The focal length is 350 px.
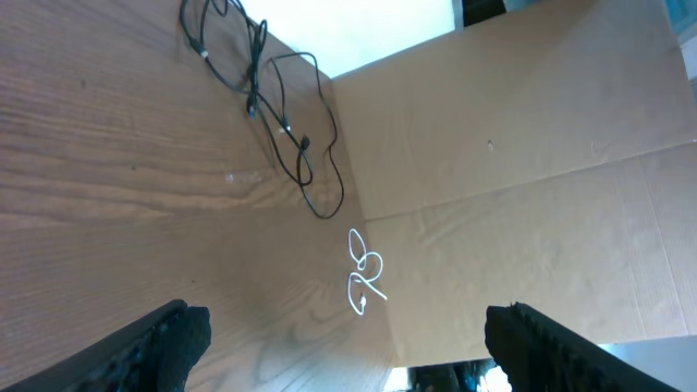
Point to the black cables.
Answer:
[267, 103]

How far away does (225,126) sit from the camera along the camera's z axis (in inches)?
19.62

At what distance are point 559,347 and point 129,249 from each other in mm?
348

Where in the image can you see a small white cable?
(365, 279)

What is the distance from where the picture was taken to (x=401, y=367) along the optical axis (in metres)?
0.96

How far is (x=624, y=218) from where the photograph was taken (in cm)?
78.0

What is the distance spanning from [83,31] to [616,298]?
1.05 metres

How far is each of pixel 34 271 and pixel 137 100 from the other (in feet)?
0.64

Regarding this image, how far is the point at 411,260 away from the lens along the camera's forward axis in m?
0.93

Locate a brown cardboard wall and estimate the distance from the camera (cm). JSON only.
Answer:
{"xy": [523, 163], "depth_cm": 83.9}

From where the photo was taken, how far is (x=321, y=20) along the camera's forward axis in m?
0.72

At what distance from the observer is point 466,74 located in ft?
2.85

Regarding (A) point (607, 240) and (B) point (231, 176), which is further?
(A) point (607, 240)

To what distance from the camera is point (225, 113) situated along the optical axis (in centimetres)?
50.6

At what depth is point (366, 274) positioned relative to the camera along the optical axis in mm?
886

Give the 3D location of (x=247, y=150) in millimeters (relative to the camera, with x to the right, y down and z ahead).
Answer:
(-157, -68, 536)

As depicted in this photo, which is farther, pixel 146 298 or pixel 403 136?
pixel 403 136

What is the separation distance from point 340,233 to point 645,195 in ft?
2.22

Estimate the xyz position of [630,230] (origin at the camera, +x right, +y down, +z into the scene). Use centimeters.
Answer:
(62.1, 7.7, 77.8)

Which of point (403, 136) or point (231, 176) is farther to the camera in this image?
point (403, 136)
